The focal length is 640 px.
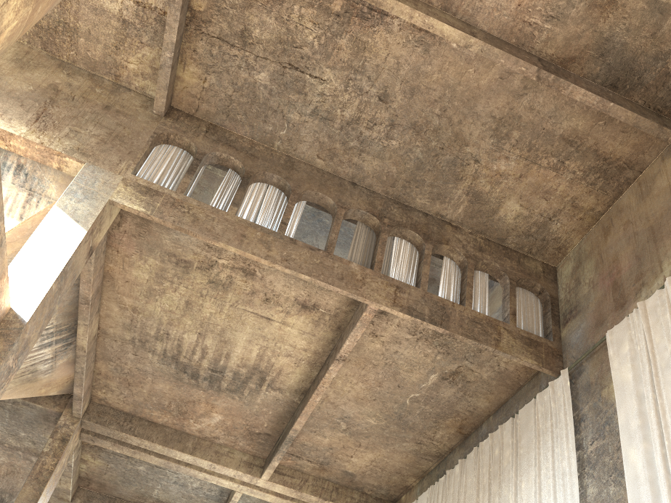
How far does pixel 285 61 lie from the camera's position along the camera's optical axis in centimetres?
1103

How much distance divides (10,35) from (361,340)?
759 cm

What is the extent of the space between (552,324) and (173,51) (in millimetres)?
8031

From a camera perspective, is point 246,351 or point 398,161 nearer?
point 398,161

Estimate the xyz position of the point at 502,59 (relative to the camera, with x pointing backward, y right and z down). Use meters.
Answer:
(-9.97, 2.49, -2.84)

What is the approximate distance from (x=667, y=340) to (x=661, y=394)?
0.76m

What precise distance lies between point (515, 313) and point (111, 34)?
8427 millimetres

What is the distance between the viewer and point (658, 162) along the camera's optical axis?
35.5ft

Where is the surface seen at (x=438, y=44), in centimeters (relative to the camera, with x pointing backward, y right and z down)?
(-1040, 159, -317)

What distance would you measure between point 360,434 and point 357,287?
201 inches

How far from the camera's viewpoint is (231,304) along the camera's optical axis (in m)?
11.9

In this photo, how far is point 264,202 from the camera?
11633mm

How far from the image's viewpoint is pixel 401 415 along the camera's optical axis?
13373mm

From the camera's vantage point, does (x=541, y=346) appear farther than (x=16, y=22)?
Yes

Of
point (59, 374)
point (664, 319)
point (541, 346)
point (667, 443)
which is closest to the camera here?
point (667, 443)

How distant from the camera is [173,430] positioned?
15.4 m

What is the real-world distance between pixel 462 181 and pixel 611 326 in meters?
3.69

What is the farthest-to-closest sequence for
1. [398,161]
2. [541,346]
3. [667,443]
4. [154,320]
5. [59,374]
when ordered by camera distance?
[59,374] > [154,320] > [398,161] > [541,346] > [667,443]

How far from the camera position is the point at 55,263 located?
347 inches

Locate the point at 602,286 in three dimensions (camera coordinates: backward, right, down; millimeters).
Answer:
(-10842, 4532, 595)

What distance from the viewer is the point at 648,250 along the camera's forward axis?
10005mm

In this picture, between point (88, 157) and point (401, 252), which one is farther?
point (401, 252)

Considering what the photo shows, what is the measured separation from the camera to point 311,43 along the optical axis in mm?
10749
